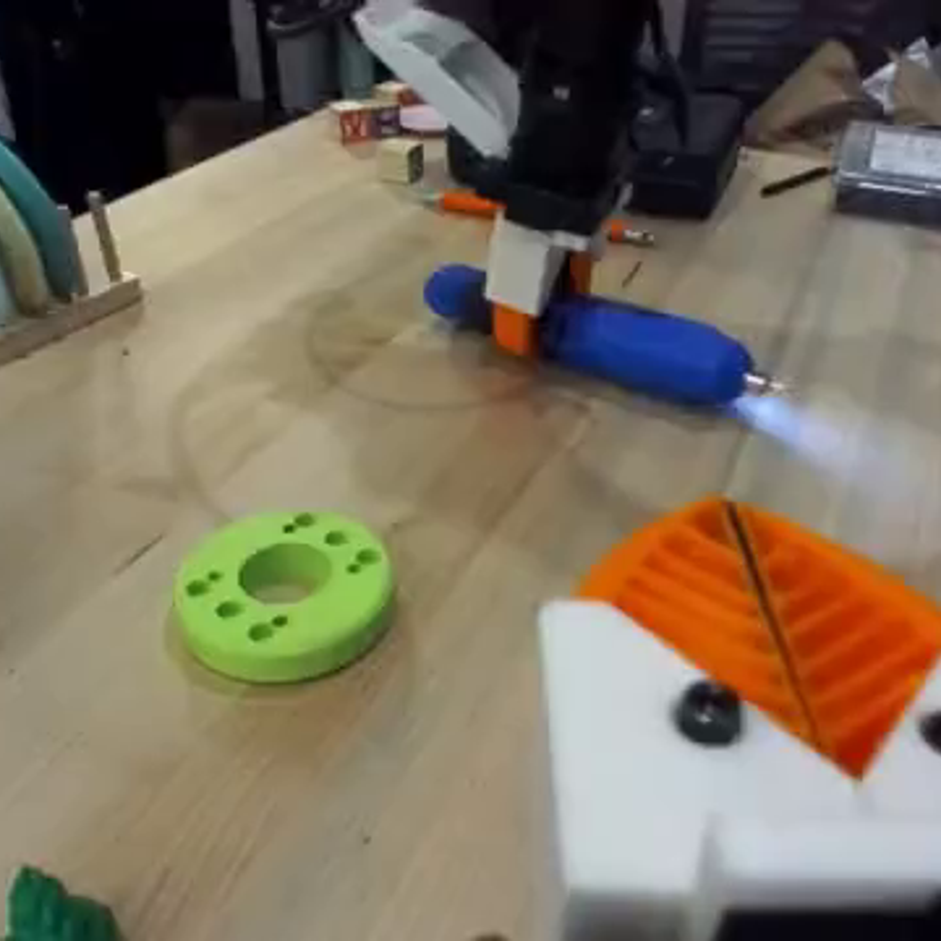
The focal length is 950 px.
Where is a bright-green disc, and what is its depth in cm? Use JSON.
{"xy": [283, 584], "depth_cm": 41.1}
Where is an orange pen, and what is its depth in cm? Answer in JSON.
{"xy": [458, 199], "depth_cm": 78.5}
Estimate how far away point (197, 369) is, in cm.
56.4
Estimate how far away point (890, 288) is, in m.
0.680
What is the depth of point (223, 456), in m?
0.494
